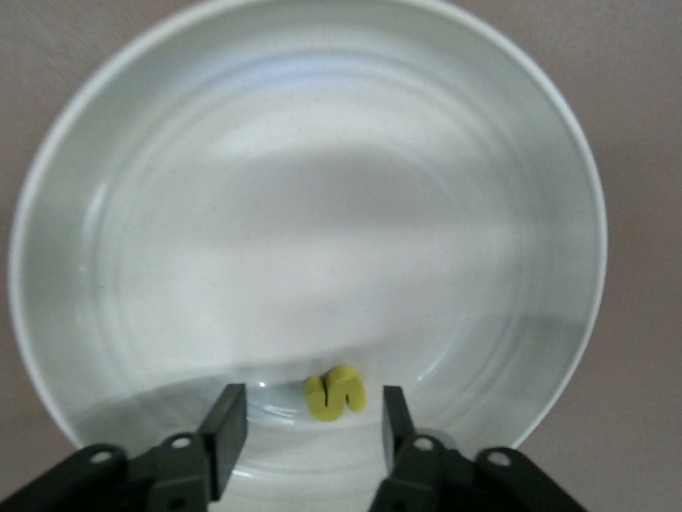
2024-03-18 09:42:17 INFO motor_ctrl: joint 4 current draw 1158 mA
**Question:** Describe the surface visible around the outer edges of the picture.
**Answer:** a plain brownish-tan surface

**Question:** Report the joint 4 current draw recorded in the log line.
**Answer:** The joint 4 current draw was 1158 mA.

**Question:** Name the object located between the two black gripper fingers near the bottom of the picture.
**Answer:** a small yellow curvy piece

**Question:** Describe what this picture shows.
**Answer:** A black two-fingered gripper reaches over a round, whitish dish that holds a small yellow curved piece.

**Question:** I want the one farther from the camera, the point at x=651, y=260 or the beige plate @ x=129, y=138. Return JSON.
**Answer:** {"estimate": "point at x=651, y=260"}

